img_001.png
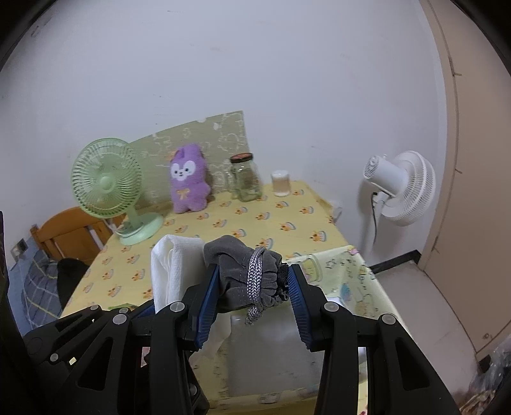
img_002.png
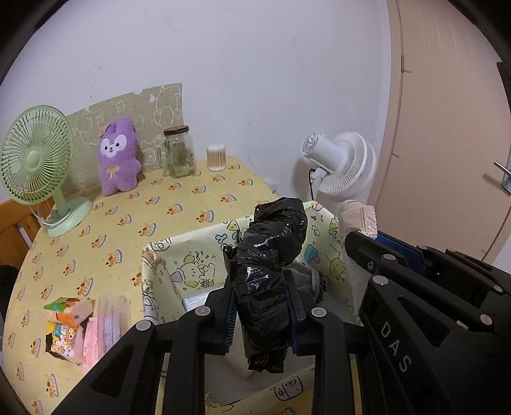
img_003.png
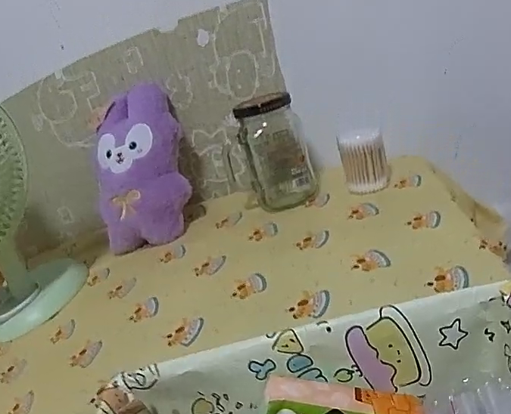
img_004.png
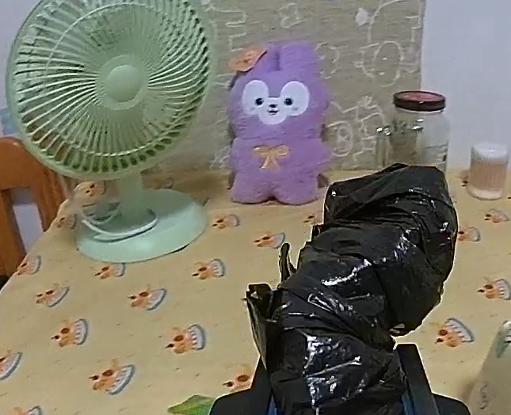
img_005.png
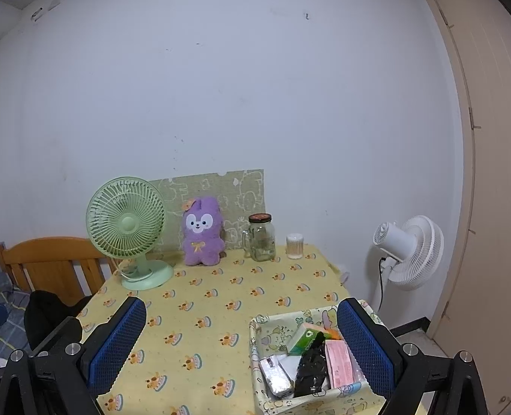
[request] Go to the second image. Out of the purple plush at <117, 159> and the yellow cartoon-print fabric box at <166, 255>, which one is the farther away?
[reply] purple plush
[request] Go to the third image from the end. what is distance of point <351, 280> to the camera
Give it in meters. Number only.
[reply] 0.397
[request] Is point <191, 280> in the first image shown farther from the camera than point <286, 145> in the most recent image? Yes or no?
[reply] No
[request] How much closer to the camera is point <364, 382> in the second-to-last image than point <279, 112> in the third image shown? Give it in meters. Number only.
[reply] 0.473
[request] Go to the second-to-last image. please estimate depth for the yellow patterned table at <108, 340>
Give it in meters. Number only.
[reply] 0.430
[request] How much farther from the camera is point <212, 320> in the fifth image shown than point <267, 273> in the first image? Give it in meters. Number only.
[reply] 0.345
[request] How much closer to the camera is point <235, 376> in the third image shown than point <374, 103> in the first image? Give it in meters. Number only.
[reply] 0.371
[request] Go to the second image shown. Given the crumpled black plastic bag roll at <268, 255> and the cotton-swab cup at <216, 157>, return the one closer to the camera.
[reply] crumpled black plastic bag roll
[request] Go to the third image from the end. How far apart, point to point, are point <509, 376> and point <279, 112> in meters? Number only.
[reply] 0.438
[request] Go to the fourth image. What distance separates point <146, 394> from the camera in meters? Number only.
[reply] 0.367
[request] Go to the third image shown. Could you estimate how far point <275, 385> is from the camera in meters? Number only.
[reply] 0.178
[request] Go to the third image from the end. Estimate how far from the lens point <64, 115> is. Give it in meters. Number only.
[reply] 0.692
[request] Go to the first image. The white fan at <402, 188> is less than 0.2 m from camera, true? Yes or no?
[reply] No
